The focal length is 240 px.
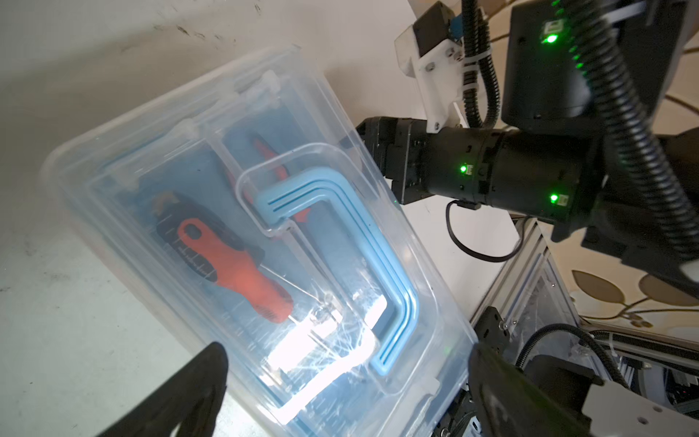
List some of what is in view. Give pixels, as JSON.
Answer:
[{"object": "orange-handled screwdriver", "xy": [234, 260]}]

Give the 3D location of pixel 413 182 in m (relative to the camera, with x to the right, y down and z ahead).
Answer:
(0.058, -0.028, 0.215)

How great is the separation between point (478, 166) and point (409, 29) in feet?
0.378

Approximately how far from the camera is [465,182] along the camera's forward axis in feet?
0.646

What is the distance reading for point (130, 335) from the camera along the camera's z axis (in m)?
0.199

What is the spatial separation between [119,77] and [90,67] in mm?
19

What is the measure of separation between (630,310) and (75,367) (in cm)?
80.3

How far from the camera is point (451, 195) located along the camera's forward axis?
210mm

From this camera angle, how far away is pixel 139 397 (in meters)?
0.198

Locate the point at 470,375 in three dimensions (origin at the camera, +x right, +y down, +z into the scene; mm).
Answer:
(48, 58, 95)

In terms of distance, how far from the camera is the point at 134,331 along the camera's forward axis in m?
0.200

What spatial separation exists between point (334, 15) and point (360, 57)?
5.7 centimetres

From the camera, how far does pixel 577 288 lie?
52.0cm

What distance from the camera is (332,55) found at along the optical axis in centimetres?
31.3

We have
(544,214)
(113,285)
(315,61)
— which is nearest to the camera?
(544,214)

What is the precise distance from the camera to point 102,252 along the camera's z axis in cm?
19.4

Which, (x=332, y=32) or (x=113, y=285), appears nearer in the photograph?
(x=113, y=285)
